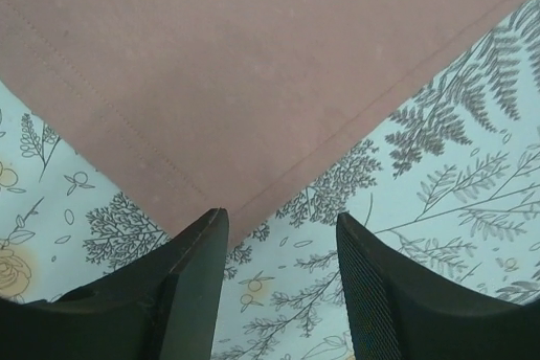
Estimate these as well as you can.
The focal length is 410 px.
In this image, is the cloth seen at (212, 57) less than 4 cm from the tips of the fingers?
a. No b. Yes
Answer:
a
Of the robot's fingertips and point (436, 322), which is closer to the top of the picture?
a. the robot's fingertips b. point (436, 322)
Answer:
a
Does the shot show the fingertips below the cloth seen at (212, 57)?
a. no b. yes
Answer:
b
